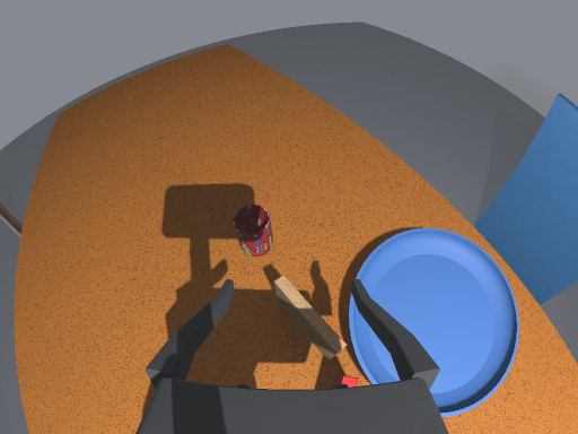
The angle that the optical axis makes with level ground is 53 degrees.
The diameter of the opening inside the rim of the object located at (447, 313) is 17.9cm.
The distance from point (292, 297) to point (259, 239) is 7.5cm.
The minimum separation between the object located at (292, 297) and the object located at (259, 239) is 5.1cm.
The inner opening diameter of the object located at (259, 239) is 3.3cm.
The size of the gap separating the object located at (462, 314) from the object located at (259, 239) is 9.0cm.
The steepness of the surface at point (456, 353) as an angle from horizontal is 0 degrees.
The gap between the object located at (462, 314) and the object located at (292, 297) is 1.1cm.
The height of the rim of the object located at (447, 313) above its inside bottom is 1.8cm.
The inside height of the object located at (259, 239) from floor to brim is 3.6cm.
